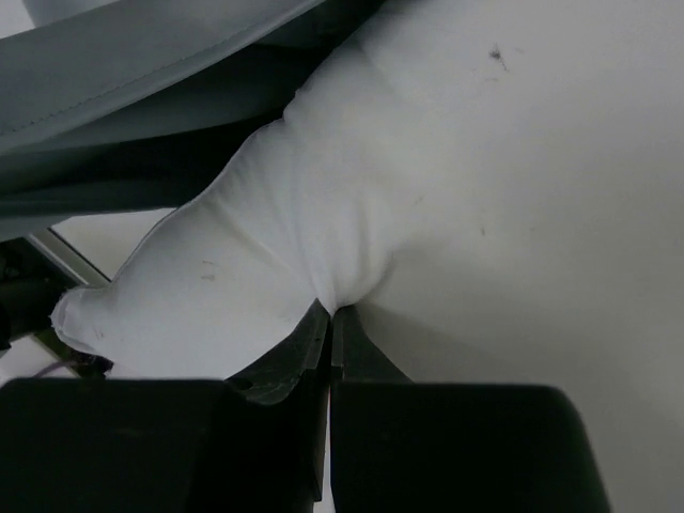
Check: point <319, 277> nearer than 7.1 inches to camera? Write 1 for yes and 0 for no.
1
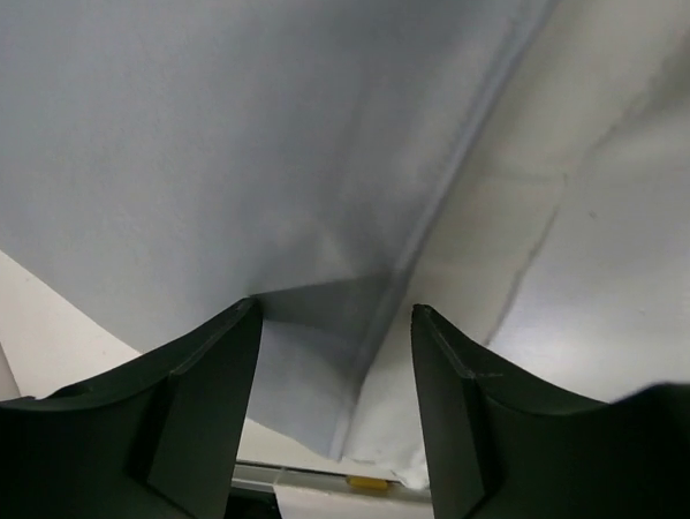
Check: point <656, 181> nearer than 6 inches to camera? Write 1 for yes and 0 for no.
0
